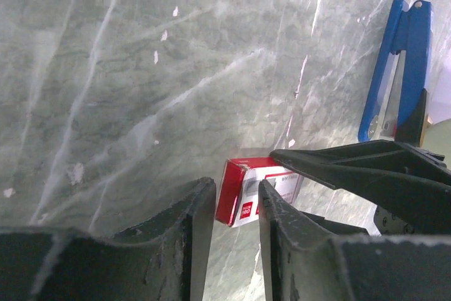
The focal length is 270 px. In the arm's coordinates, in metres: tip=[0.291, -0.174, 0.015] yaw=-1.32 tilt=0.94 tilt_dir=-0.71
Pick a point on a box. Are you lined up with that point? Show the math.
Box: pixel (248, 170)
Going straight down, the gripper lands at: (229, 180)
Offset right in the image ≈ 0.009 m
Offset up in the image ≈ 0.005 m
Image right, in the arm's axes = (cos(yaw), sin(yaw)) = (cos(-1.32), sin(-1.32)) = (0.248, -0.969)
Image up, in the arm's axes = (-sin(yaw), cos(yaw)) = (0.969, 0.248)
Move = offset right * image right + offset up * image up = 0.009 * (0.248, -0.969) + 0.005 * (0.969, 0.248) = (0.007, -0.007) m
Goal = tip + move = (0.291, -0.174) + (0.007, -0.007) = (0.298, -0.181) m
Distance to move = sqrt(0.007^2 + (-0.007)^2) = 0.010 m
Lined up (within 0.02 m)? 0.010 < 0.02, so yes
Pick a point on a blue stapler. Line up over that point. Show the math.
Blue stapler: pixel (403, 61)
Going straight down, the gripper lands at: (229, 180)
Offset right in the image ≈ 0.234 m
Offset up in the image ≈ 0.054 m
Image right, in the arm's axes = (cos(yaw), sin(yaw)) = (cos(-1.32), sin(-1.32)) = (0.248, -0.969)
Image up, in the arm's axes = (-sin(yaw), cos(yaw)) = (0.969, 0.248)
Move = offset right * image right + offset up * image up = 0.234 * (0.248, -0.969) + 0.054 * (0.969, 0.248) = (0.110, -0.213) m
Goal = tip + move = (0.291, -0.174) + (0.110, -0.213) = (0.401, -0.387) m
Distance to move = sqrt(0.110^2 + (-0.213)^2) = 0.240 m
Lined up before moving (within 0.02 m)? 0.240 >= 0.02, so no
